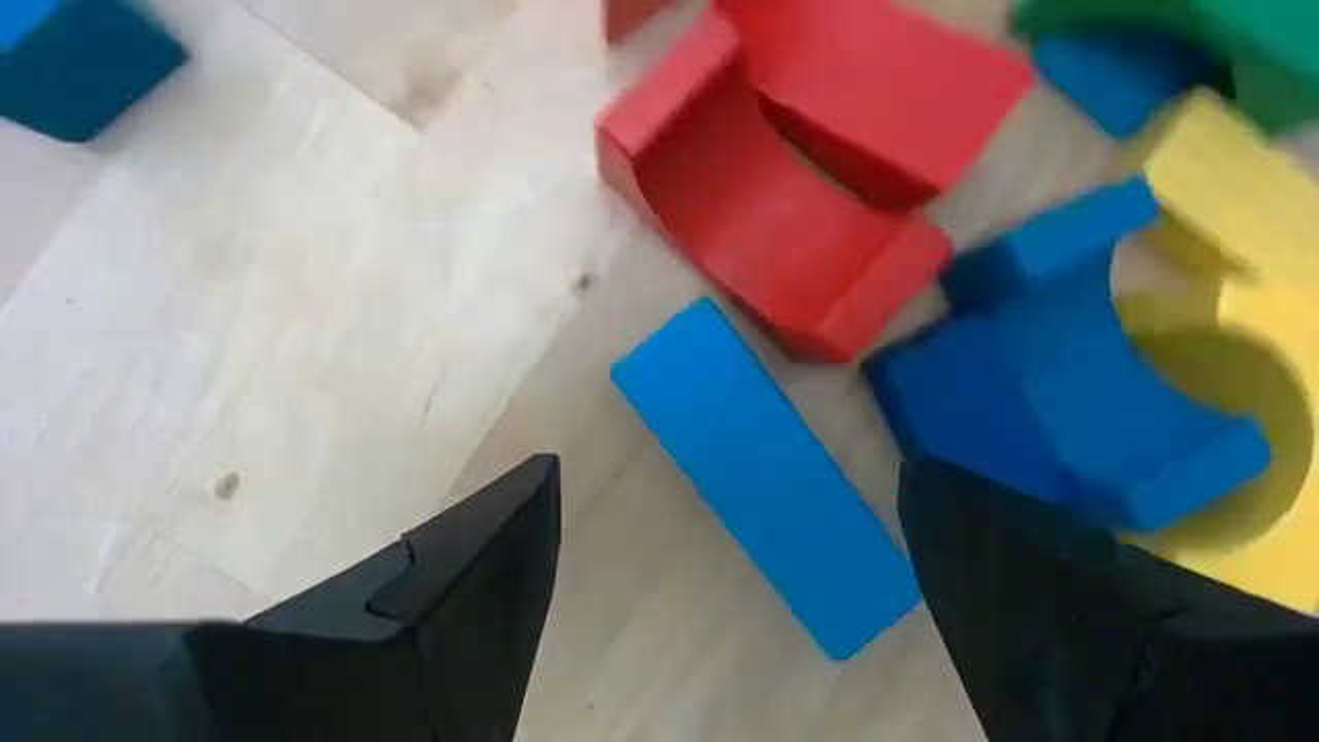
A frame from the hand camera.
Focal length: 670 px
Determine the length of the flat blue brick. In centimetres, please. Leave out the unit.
7.2

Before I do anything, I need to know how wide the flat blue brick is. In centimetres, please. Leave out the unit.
2.4

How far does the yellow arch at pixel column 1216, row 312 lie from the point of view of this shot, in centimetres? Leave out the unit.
12.0

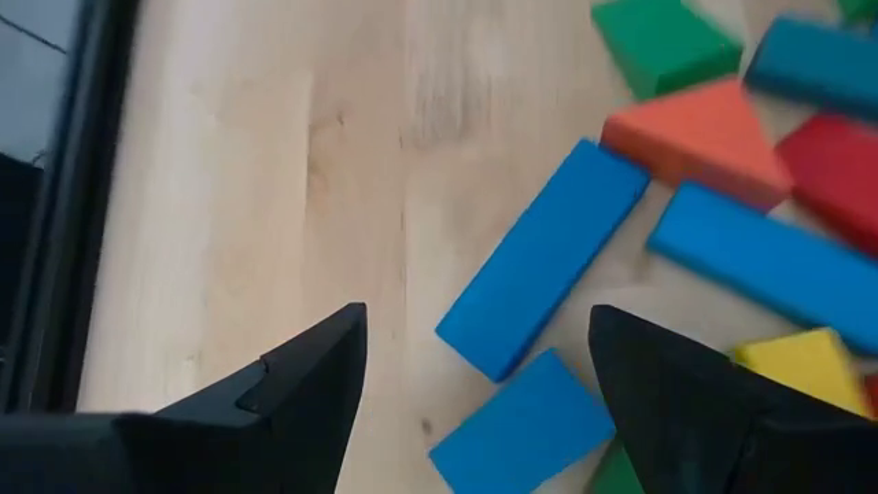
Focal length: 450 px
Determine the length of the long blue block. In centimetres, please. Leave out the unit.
8.9

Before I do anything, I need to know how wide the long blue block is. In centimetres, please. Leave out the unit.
2.9

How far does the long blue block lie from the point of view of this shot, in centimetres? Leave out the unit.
15.5

